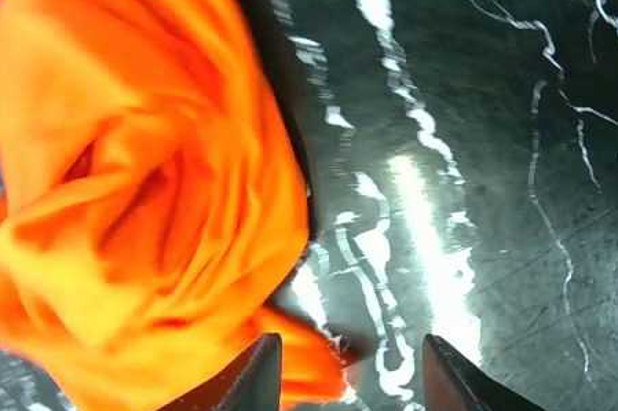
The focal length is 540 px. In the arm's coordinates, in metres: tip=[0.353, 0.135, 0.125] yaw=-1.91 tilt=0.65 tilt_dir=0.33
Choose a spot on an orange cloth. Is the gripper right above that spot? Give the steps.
Orange cloth: pixel (135, 248)
Spot straight below the gripper: (460, 238)
Gap right in the image ≈ -0.127 m
Gap up in the image ≈ 0.000 m
Image right, in the arm's axes = (cos(yaw), sin(yaw)) = (cos(-1.91), sin(-1.91)) = (-0.333, -0.943)
Image up, in the arm's axes = (-sin(yaw), cos(yaw)) = (0.943, -0.333)
Move = gap right × image right + gap up × image up = -0.127 × (-0.333, -0.943) + 0.000 × (0.943, -0.333) = (0.042, 0.120) m
Target = tip + move = (0.353, 0.135) + (0.042, 0.120) = (0.395, 0.255) m
Length of the move = √(0.042² + 0.120²) = 0.127 m
Lined up (within 0.02 m)? 0.127 ≥ 0.02, so no
